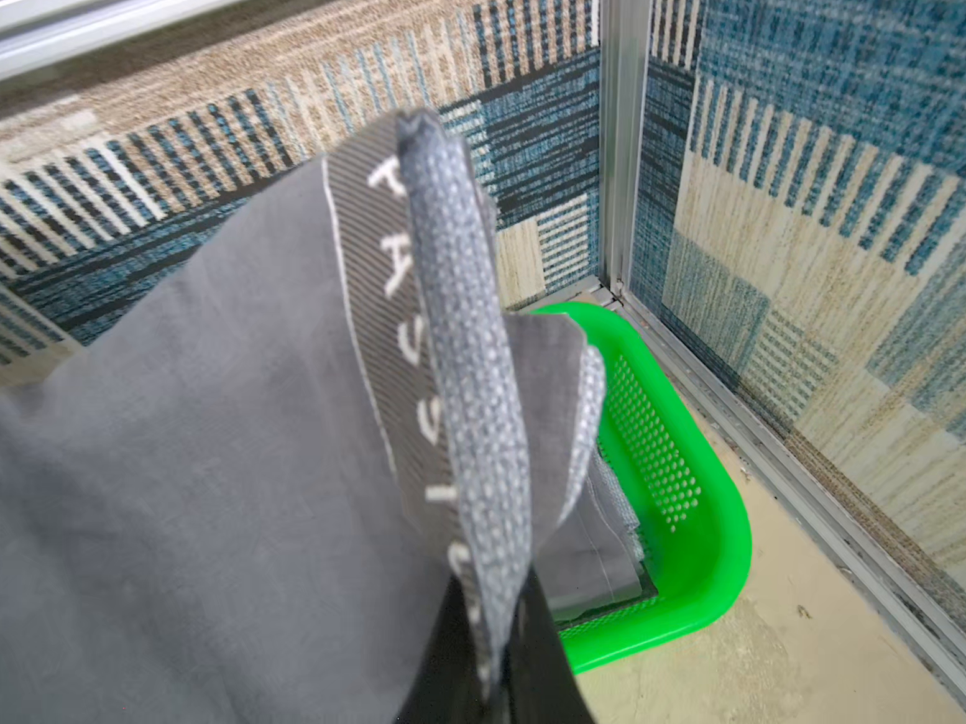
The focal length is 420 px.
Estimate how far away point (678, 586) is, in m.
0.292
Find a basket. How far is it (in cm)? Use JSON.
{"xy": [671, 473], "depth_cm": 34.0}
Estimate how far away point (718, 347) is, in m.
0.474
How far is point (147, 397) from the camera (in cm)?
15.1
